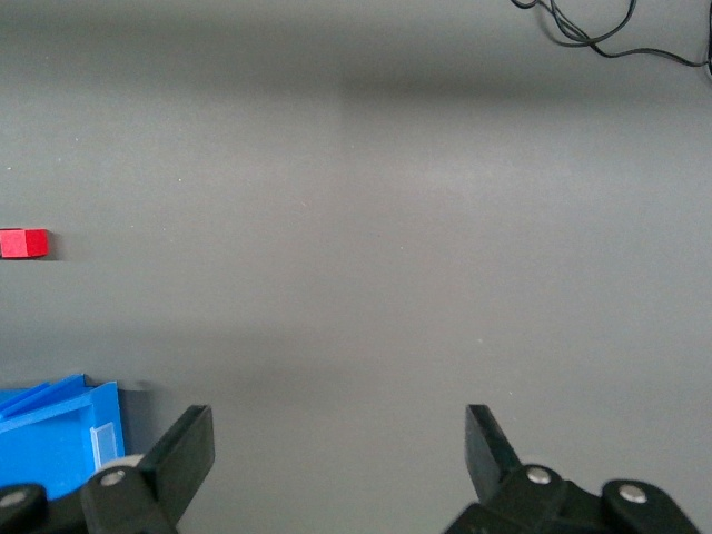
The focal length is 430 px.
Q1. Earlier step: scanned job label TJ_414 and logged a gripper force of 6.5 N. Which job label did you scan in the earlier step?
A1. TJ_414

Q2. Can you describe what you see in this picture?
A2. A mostly bare grey surface with a small red block at the left edge, a blue bin at the lower left, a dark cable at the top right and my two black gripper fingers at the bottom.

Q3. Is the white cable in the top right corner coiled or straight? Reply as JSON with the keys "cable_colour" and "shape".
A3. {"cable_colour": "black, not white", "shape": "looped and curving"}

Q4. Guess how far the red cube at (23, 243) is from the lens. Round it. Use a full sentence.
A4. The red cube at (23, 243) sits 22 inches from the camera.

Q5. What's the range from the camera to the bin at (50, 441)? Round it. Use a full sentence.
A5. The camera is separated from the bin at (50, 441) by 24 inches.

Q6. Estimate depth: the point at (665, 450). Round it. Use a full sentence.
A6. The point at (665, 450) sits 23 inches from the camera.

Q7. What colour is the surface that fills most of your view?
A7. Grey

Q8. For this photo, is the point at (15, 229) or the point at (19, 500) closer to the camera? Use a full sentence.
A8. Checking the point at (15, 229) against the point at (19, 500), the one with less depth is the point at (19, 500).

